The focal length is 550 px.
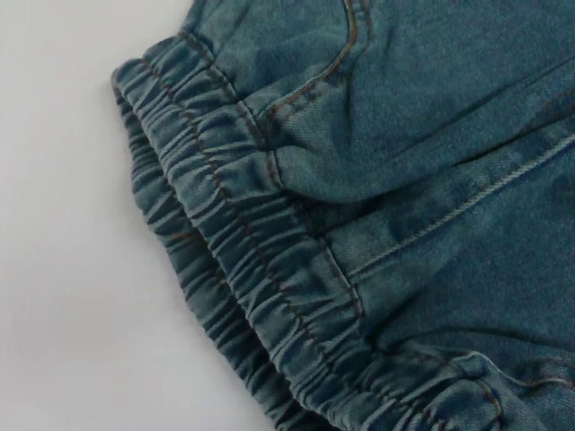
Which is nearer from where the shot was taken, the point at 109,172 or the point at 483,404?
the point at 483,404

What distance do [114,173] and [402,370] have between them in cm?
15.1

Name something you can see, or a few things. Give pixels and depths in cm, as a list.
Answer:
- ruffled waist (242, 251): 21.5 cm

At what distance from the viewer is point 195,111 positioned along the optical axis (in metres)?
0.22

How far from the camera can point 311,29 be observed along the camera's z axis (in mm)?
236

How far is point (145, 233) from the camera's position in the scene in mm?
246

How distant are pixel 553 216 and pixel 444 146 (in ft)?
0.17

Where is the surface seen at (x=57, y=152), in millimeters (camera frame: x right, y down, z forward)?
(-104, -30, 255)

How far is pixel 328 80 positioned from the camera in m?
0.22

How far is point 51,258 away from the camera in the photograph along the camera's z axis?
24.8cm

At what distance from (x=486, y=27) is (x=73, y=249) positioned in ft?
0.68

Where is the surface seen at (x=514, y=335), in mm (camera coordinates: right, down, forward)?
(89, 45, 211)

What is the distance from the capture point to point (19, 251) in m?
0.25

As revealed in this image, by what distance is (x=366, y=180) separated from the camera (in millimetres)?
212

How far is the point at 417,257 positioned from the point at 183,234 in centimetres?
9.5

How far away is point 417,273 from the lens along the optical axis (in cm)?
20.8
